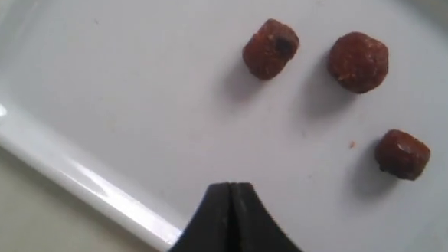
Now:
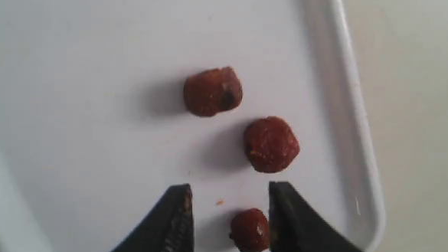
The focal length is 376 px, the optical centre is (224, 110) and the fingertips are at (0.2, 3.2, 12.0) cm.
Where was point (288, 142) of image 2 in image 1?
[368, 48]
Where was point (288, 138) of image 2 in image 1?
[366, 44]
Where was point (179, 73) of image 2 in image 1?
[236, 51]
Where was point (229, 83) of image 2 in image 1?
[274, 32]
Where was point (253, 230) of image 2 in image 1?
[397, 151]
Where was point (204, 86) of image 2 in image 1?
[256, 48]
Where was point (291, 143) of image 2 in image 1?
[371, 47]
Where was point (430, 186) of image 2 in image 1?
out of view
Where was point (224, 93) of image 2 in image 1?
[275, 43]
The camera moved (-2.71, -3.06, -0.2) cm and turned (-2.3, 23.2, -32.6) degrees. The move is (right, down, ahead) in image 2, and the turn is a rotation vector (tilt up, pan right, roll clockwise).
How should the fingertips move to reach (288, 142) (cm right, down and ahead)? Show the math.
Same point in image 1: (368, 48)
Lens distortion: small
Without the rotation = (368, 48) rotated by (2.3, -23.2, 32.6) degrees = (231, 79)
Parallax in y = 79 - 142 = -63 px
Pixels from centre = 79 - 110 = -31 px
Depth = (focal length × move down - pixels from centre × move ahead) / parallax = (376 × (-3.06) - (-31) × (-0.2)) / (-63) = (-1150.56 - 6.2) / (-63) = -1156.76 / (-63) = 18.4 cm
Right of the camera = (x - centre x) × depth / focal length = (288 - 224) × 18.4 / 376 = 3.1 cm
Down from the camera = (y - centre y) × depth / focal length = (142 - 110) × 18.4 / 376 = 1.6 cm
Offset = (right, down, depth) - fingertips = (3.1, 1.6, 18.4) - (0.2, 3.2, 12.0) = (2.9, -1.6, 6.4) cm
Is that point where the fingertips would close? no
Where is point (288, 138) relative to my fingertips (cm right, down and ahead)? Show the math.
Same point in image 1: (366, 44)
Lens distortion: small
Without the rotation = (366, 44) rotated by (2.3, -23.2, 32.6) degrees = (231, 75)
Parallax in y = 75 - 138 = -63 px
Pixels from centre = 75 - 110 = -35 px
Depth = (focal length × move down - pixels from centre × move ahead) / parallax = (376 × (-3.06) - (-35) × (-0.2)) / (-63) = (-1150.56 - 7) / (-63) = -1157.56 / (-63) = 18.4 cm
Right of the camera = (x - centre x) × depth / focal length = (288 - 224) × 18.4 / 376 = 3.1 cm
Down from the camera = (y - centre y) × depth / focal length = (138 - 110) × 18.4 / 376 = 1.4 cm
Offset = (right, down, depth) - fingertips = (3.1, 1.4, 18.4) - (0.2, 3.2, 12.0) = (2.9, -1.8, 6.4) cm
Is that point where the fingertips would close? no
